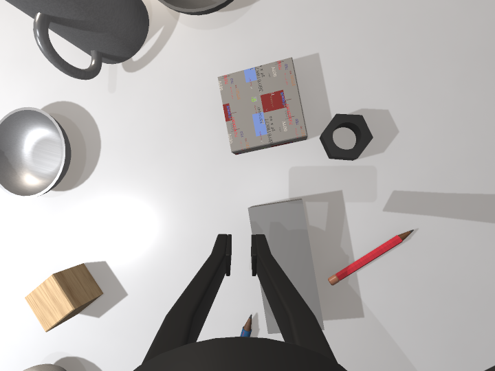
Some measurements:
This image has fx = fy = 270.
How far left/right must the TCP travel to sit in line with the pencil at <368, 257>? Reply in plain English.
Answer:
Seen from the wrist camera, the pencil at <368, 257> is offset from the fingertips by 11.7 centimetres right.
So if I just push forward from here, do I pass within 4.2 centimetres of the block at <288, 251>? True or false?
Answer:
False
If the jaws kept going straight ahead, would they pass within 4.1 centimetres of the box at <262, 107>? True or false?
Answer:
False
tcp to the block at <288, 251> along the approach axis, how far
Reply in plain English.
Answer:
Along where the gripper points, the separation between its tips and the block at <288, 251> is 4.9 centimetres.
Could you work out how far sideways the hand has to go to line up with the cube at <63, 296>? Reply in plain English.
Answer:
The left/right displacement of the cube at <63, 296> relative to the tool tip is 17.5 centimetres left.
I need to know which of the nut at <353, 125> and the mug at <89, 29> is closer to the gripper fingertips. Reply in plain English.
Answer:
In the comparison of the nut at <353, 125> and the mug at <89, 29>, the gripper's nearest is the nut.
